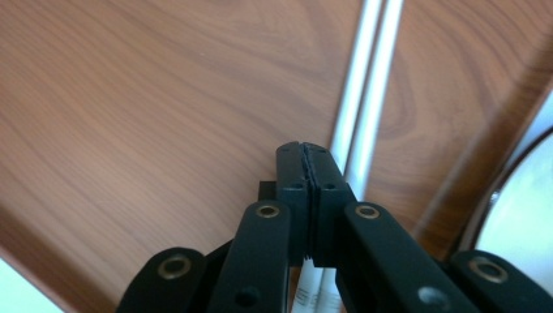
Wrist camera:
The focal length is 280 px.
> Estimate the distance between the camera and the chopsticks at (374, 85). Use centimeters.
Approx. 11.9 centimeters.
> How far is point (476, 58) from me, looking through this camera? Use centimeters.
Approx. 12.5 centimeters.
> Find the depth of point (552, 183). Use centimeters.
Approx. 10.9 centimeters.
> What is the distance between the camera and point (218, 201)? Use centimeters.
Approx. 11.0 centimeters.
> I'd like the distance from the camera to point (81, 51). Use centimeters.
Approx. 11.5 centimeters.
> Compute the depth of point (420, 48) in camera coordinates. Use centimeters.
Approx. 12.4 centimeters.
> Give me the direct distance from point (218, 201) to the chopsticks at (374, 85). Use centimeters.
Approx. 8.0 centimeters.
